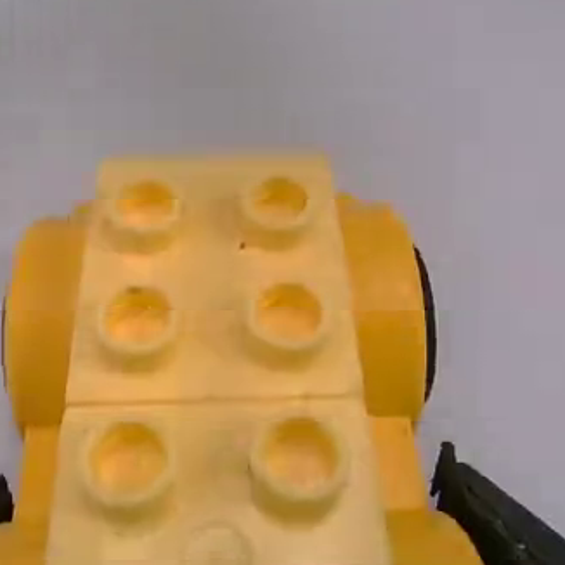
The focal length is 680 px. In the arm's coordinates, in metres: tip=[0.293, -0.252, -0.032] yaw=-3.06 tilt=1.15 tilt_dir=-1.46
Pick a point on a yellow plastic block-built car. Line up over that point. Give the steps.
Yellow plastic block-built car: at (215, 472)
Spot straight below the gripper: (224, 507)
Gap right in the image ≈ 0.001 m
Gap up in the image ≈ -0.008 m, ignoring height (the point only appears above the landing spot because of the viewpoint)
Image right, in the arm's axes = (cos(yaw), sin(yaw)) = (cos(-3.06), sin(-3.06)) = (-0.997, -0.082)
Image up, in the arm's axes = (-sin(yaw), cos(yaw)) = (0.082, -0.997)
Move = gap right × image right + gap up × image up = 0.001 × (-0.997, -0.082) + (-0.008) × (0.082, -0.997) = (-0.002, 0.008) m
Goal = tip + move = (0.293, -0.252) + (-0.002, 0.008) = (0.291, -0.244) m
Distance to move = √((-0.002)² + 0.008²) = 0.008 m
Lined up already (within 0.02 m)? 0.008 < 0.02, so yes
